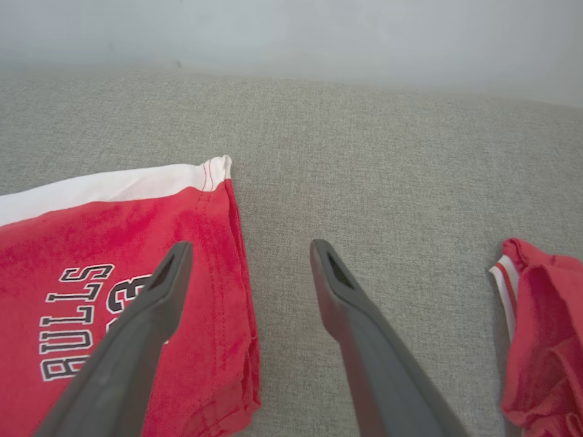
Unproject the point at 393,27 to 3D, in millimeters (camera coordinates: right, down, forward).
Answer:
(114, -217, 363)

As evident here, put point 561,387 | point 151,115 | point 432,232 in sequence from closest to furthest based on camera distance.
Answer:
point 561,387 < point 432,232 < point 151,115

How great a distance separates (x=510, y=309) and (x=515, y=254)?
0.034 m

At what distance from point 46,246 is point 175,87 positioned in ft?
0.572

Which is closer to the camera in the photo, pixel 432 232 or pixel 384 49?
pixel 432 232

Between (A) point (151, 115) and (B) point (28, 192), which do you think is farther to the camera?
(A) point (151, 115)

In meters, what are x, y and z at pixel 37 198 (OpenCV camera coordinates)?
(-0.155, -0.013, 0.166)

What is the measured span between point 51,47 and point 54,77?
0.202 m

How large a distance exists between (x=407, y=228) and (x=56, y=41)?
19.91 inches

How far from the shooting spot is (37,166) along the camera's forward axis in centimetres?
20.1

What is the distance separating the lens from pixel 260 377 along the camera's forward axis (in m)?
0.147

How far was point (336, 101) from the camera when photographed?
26.4cm

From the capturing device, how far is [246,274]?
168mm

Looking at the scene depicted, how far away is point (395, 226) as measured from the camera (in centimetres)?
19.6

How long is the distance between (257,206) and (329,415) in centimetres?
12.6

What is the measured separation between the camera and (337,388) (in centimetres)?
14.8

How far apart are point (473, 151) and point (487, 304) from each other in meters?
0.120

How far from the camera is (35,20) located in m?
0.362

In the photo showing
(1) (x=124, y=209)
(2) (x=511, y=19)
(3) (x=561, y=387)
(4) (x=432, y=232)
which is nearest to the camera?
(3) (x=561, y=387)

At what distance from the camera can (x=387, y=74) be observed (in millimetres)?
410

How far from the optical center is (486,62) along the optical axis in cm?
39.0

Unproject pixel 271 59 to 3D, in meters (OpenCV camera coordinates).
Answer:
(-0.027, -0.207, 0.401)

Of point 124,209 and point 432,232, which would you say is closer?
point 124,209
